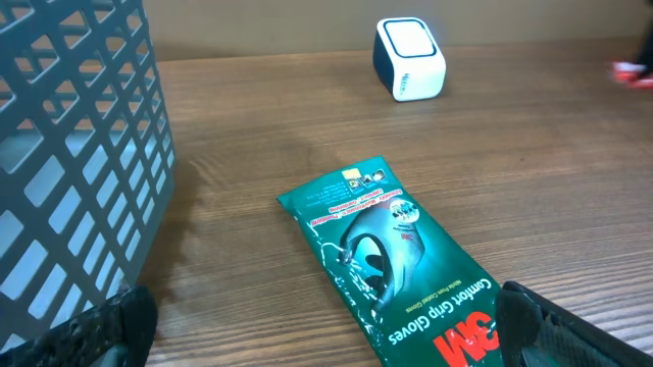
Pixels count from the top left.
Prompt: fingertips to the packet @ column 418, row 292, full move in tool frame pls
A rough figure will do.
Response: Right 8 cm, then down 14 cm, then forward 15 cm

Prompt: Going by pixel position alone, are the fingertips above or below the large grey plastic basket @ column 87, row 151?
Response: Below

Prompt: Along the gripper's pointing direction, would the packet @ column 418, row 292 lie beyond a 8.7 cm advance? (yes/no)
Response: Yes

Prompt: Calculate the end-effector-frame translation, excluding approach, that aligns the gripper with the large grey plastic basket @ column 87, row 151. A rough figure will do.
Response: Left 14 cm, then up 0 cm

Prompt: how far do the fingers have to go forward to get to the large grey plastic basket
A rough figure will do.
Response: ~11 cm

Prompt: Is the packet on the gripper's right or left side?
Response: Right

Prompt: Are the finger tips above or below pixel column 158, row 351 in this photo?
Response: Above

